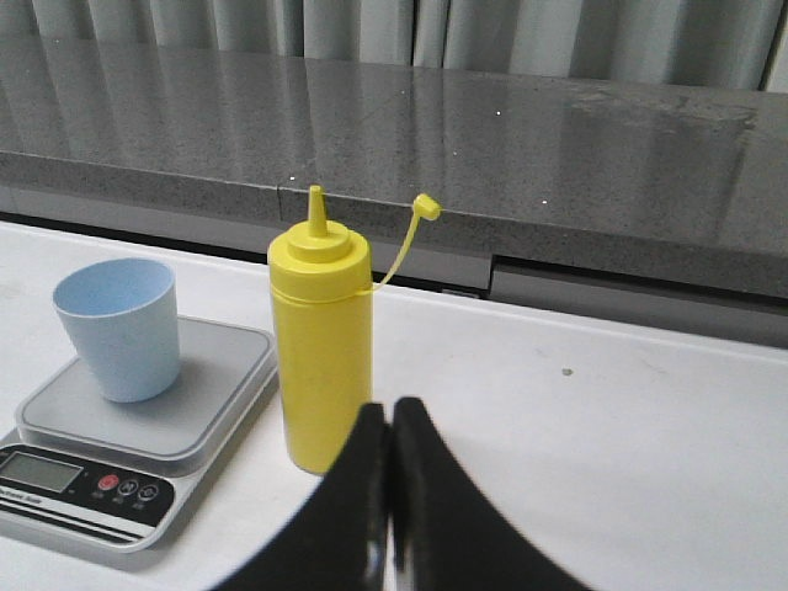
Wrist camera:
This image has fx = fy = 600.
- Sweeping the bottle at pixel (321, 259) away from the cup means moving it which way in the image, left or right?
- Right.
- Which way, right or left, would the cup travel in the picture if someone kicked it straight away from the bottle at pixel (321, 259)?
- Left.
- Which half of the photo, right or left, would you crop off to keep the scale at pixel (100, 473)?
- Right.
